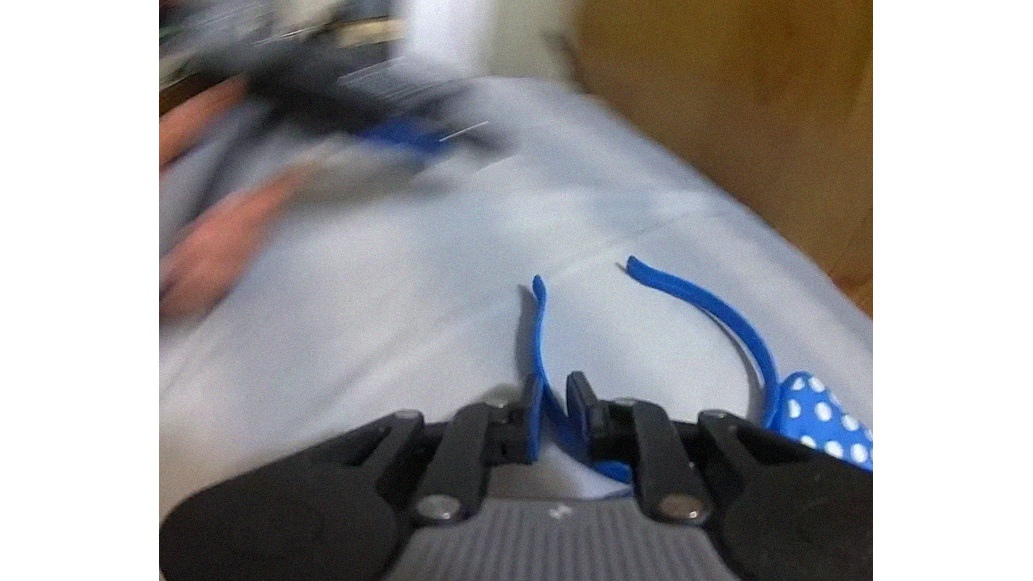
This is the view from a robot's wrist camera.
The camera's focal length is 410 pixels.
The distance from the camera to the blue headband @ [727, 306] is 207 millimeters.
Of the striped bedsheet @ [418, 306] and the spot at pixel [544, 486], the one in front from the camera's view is the spot at pixel [544, 486].
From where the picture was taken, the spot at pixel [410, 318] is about 187 millimeters away.
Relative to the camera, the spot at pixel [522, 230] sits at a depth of 245 millimeters.
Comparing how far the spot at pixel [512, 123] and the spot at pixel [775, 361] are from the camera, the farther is the spot at pixel [512, 123].
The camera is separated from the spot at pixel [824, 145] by 234 millimeters.
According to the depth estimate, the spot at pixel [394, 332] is 180 millimeters from the camera.
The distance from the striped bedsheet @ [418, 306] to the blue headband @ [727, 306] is 164 millimeters.
